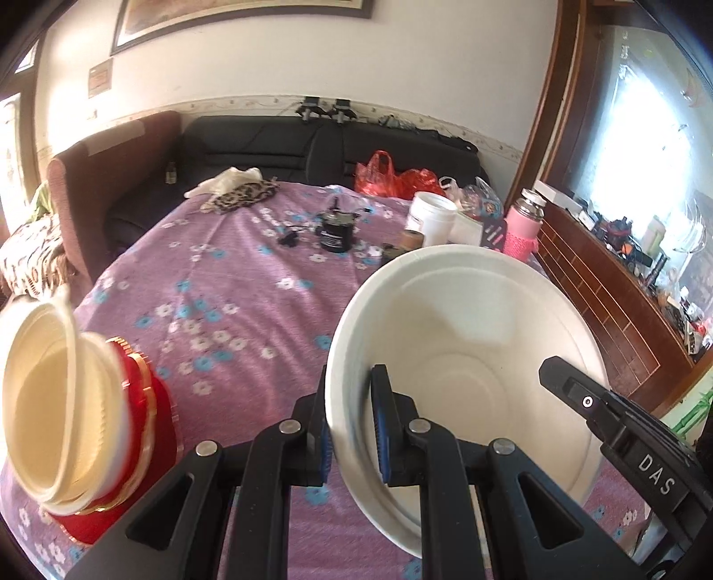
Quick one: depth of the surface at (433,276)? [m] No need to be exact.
About 0.14m from the camera.

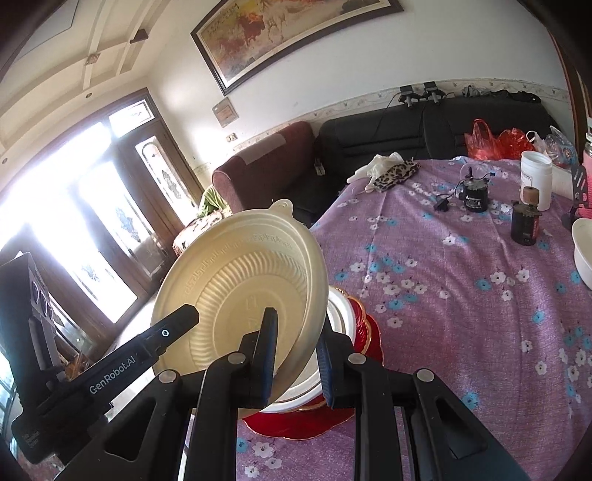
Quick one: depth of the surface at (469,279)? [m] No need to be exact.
About 0.26m from the camera.

